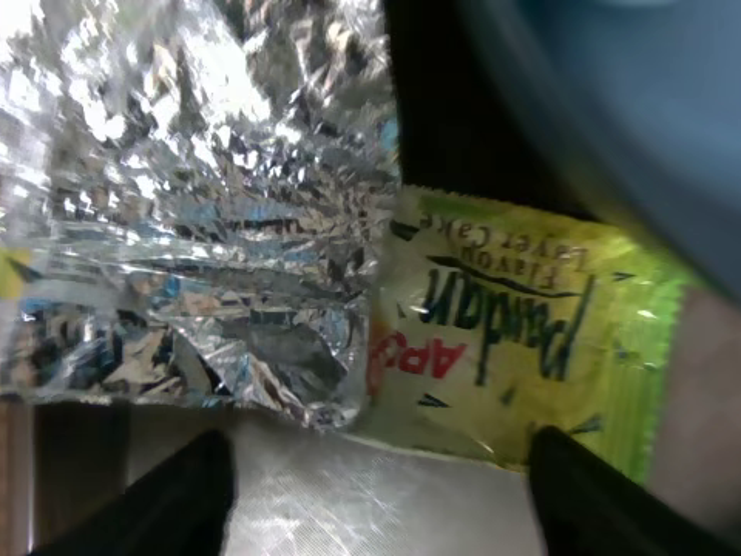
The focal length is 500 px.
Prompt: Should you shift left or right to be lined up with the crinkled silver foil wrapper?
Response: Left

